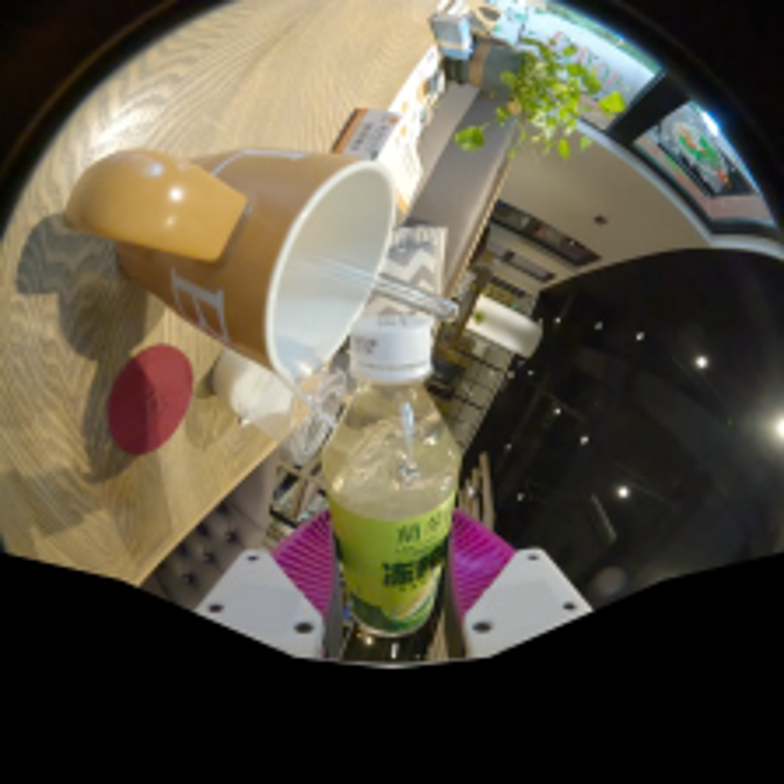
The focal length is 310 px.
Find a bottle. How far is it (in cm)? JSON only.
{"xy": [390, 463], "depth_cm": 9.5}
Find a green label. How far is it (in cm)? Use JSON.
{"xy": [390, 568], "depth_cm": 10.4}
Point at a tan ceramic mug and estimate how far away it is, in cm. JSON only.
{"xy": [274, 253], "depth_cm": 6.5}
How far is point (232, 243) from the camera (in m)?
0.065
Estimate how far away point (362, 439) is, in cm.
9.8
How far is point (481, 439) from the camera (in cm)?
624.9
